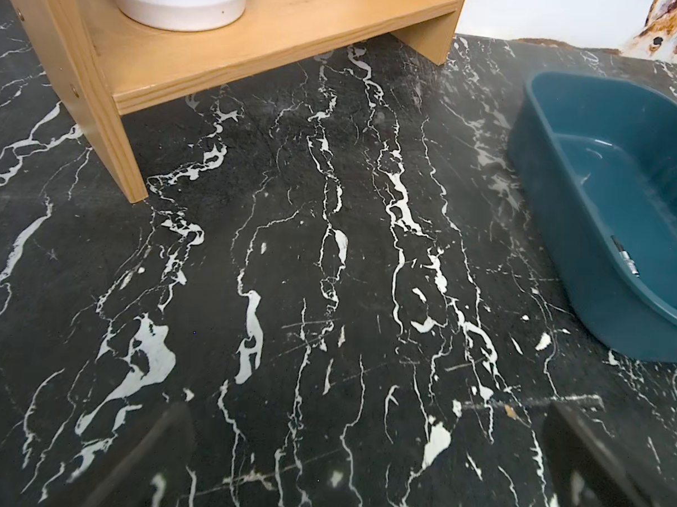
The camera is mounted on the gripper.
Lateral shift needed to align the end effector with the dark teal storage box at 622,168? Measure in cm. right: 25.5
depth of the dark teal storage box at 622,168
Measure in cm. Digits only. 37.8
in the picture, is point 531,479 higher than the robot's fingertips no
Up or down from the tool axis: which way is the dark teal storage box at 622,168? down
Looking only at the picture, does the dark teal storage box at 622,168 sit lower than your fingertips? no
